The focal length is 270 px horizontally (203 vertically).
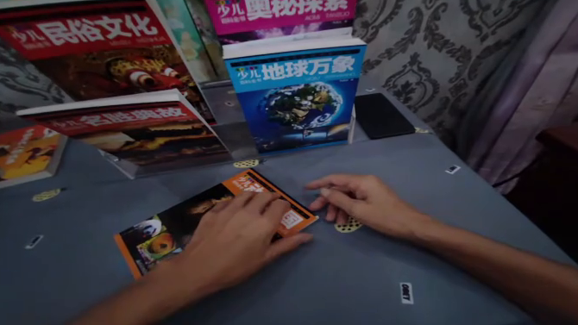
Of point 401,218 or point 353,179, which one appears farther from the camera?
point 353,179

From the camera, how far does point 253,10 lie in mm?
271

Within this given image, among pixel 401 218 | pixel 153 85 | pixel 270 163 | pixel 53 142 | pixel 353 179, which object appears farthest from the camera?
pixel 53 142

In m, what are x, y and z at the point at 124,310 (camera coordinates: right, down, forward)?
(-0.132, 0.158, 0.216)

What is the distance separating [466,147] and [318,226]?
36.88 inches

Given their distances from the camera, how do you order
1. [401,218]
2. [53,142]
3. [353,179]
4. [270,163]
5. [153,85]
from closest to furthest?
[401,218] → [353,179] → [153,85] → [270,163] → [53,142]

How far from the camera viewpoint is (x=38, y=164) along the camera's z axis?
0.468m

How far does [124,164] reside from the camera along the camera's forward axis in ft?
1.368

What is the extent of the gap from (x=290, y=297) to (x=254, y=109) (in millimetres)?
281

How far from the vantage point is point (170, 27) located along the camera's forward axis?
1.013ft

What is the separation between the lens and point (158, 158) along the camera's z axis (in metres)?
0.420

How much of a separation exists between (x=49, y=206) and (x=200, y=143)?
25.8 cm

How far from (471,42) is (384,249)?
2.468ft

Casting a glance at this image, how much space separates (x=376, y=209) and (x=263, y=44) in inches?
10.20

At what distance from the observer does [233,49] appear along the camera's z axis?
0.959 ft

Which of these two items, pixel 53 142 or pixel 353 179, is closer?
pixel 353 179

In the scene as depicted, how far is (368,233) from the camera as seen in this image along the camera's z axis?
309mm

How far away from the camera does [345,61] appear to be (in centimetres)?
29.7

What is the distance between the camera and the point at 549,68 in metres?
0.692

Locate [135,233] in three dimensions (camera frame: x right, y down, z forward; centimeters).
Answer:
(-19.3, 11.8, 34.0)

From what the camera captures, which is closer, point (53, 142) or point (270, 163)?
point (270, 163)

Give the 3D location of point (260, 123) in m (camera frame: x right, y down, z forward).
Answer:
(-0.039, -0.069, 0.373)

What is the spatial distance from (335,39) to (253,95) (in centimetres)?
12.0
